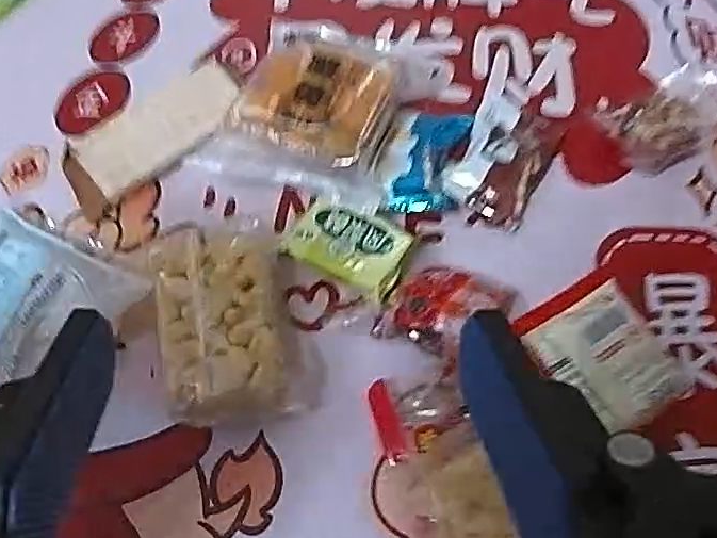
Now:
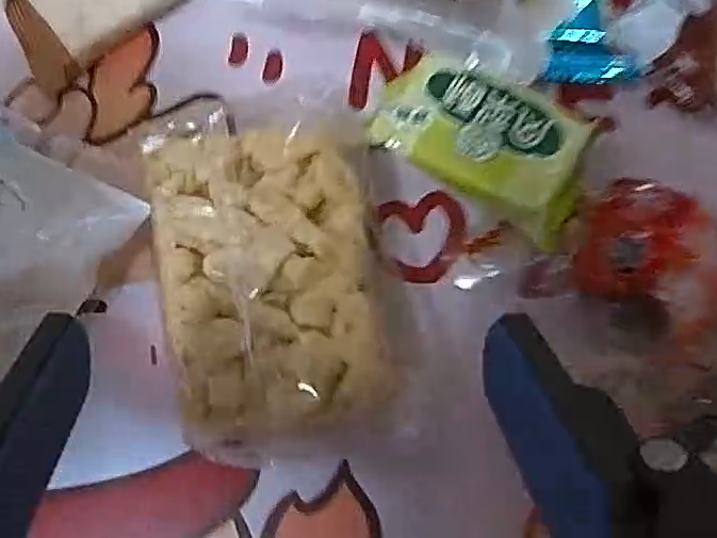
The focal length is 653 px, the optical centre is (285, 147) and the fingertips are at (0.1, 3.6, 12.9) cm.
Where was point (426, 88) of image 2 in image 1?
[314, 219]
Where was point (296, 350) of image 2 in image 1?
[228, 358]
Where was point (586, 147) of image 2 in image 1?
[409, 250]
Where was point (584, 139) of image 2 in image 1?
[406, 245]
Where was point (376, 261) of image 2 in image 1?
[281, 316]
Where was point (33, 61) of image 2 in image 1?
[81, 200]
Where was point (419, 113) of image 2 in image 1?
[308, 233]
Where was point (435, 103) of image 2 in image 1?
[318, 227]
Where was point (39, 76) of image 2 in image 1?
[85, 209]
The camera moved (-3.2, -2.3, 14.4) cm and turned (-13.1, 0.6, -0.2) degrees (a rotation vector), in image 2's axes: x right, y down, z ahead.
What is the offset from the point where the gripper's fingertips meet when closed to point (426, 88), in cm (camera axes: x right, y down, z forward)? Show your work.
Same point in image 1: (314, 219)
Lens distortion: small
Corrected for the turn = (314, 219) rotated by (13.1, -0.6, 0.2) degrees = (307, 69)
Disparity in x = 307 - 426 = -119 px
Pixels from centre = 307 - 285 = 22 px
Depth = (focal length × move right - pixels from centre × move ahead) / disparity = (653 × (-3.2) - 22 × 14.4) / (-119) = (-2089.6 - 316.8) / (-119) = -2406.4 / (-119) = 20.2 cm
Right of the camera = (x - centre x) × depth / focal length = (426 - 285) × 20.2 / 653 = 4.4 cm
Down from the camera = (y - centre y) × depth / focal length = (88 - 147) × 20.2 / 653 = -1.8 cm
From the fingertips = (right, down, depth) - fingertips = (4.4, -1.8, 20.2) - (0.1, 3.6, 12.9) = (4.3, -5.4, 7.3) cm
Is that point where the fingertips would close? no
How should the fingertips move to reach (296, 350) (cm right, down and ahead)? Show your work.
Same point in image 1: (228, 358)
Lens distortion: small
Corrected for the turn = (228, 358) rotated by (13.1, -0.6, 0.2) degrees = (223, 202)
Disparity in y = 202 - 350 = -148 px
Pixels from centre = 202 - 147 = 55 px
Depth = (focal length × move down - pixels from centre × move ahead) / disparity = (653 × (-2.3) - 55 × 14.4) / (-148) = (-1501.9 - 792) / (-148) = -2293.9 / (-148) = 15.5 cm
Right of the camera ≈ 0.3 cm
Down from the camera ≈ 5.0 cm
From the fingertips = (right, down, depth) - fingertips = (0.3, 5.0, 15.5) - (0.1, 3.6, 12.9) = (0.2, 1.4, 2.6) cm
Is that point where the fingertips would close? no
